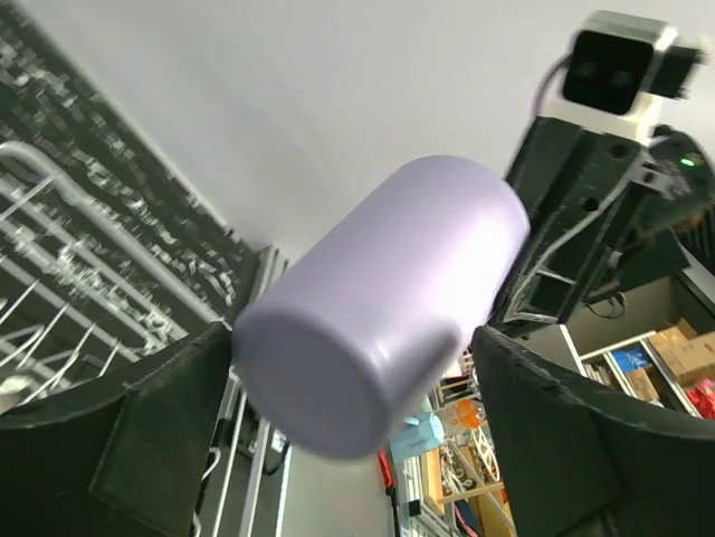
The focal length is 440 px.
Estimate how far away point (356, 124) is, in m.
0.69
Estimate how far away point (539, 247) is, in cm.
20.0
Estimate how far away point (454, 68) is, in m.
0.64
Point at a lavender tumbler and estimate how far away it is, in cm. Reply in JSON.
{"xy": [341, 347], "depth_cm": 12.3}
